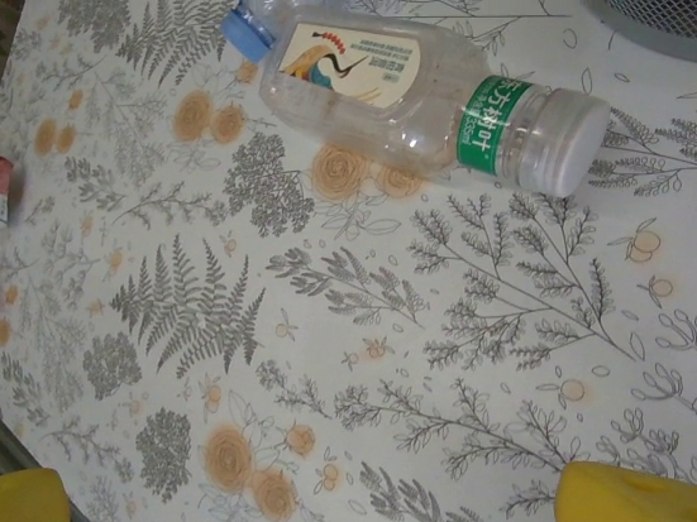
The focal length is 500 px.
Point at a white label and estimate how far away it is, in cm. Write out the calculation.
Location: (371, 68)
Endpoints: (345, 95), (355, 30)
Size in the image = √((355 − 345)² + (95 − 30)²) = 66 px
True size ≈ 3.2 cm
Depth = focal length × true size / size in the image = 500 × 3.2 / 66 = 24.2 cm
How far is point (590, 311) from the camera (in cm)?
21.4
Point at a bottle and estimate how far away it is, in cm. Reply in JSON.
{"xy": [399, 91], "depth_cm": 21.3}
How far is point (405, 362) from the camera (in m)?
0.26
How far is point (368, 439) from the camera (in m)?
0.26
